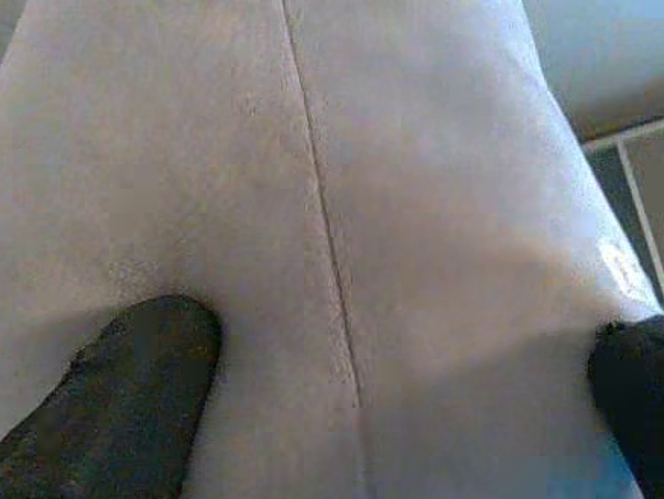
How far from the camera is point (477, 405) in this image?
9.2 cm

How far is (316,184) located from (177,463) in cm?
4.9

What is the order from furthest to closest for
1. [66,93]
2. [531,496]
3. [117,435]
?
[66,93] > [531,496] > [117,435]

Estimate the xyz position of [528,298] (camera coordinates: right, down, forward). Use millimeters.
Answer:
(31, 8, 98)

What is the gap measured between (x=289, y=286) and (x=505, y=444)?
4.0cm

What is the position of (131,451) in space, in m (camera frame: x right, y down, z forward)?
(-0.022, 0.022, 0.069)

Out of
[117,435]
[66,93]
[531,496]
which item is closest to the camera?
[117,435]

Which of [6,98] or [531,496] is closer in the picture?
[531,496]

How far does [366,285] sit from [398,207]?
0.59 inches

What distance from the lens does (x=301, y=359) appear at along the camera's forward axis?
93 mm

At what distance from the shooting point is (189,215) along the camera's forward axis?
0.345 feet

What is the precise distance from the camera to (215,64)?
0.118 metres

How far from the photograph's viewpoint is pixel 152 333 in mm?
84

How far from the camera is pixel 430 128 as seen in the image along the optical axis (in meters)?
0.112

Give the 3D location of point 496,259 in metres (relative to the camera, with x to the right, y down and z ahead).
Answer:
(0.027, 0.002, 0.101)

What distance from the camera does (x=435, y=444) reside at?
8.9 centimetres

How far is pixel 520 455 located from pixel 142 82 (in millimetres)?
92

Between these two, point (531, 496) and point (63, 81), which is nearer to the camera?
point (531, 496)

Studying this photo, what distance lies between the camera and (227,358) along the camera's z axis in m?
0.095

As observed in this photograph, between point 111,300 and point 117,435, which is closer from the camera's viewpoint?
point 117,435

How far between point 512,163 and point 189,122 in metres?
0.058

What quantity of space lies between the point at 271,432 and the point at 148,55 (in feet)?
0.246

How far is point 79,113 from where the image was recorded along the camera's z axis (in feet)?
0.383
